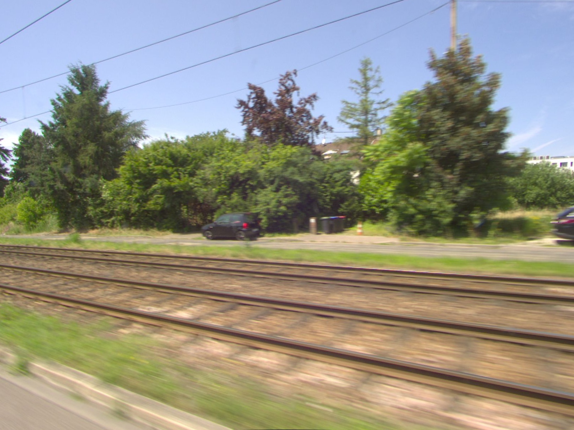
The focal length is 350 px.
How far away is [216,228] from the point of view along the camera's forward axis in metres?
19.7

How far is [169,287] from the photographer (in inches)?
274

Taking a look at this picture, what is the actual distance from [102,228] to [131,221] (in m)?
3.31

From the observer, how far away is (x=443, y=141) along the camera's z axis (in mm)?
15789

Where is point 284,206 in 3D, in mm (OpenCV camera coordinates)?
(-139, -450, 20125)

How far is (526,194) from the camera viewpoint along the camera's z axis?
2239 inches

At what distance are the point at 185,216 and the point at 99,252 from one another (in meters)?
17.6

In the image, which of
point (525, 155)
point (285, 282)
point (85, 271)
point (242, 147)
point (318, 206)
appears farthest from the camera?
point (242, 147)

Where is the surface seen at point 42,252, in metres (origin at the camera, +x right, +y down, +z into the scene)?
(-9.63, 1.42, 13.80)

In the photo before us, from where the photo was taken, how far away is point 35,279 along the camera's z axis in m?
8.70

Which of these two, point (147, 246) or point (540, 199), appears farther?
point (540, 199)

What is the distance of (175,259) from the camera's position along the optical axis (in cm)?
1178

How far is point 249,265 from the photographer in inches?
397

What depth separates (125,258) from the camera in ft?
36.0

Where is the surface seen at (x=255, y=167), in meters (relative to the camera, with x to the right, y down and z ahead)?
(-1.93, -2.85, 22.02)

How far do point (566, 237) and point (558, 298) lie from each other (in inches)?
390

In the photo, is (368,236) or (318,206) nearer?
(368,236)

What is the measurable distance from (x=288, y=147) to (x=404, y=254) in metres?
12.9

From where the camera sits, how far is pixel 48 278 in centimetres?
874

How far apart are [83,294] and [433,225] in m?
14.2

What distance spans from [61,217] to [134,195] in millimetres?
12223

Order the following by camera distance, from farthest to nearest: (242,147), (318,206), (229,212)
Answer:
(242,147) > (318,206) > (229,212)

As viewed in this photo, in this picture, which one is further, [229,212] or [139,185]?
[139,185]
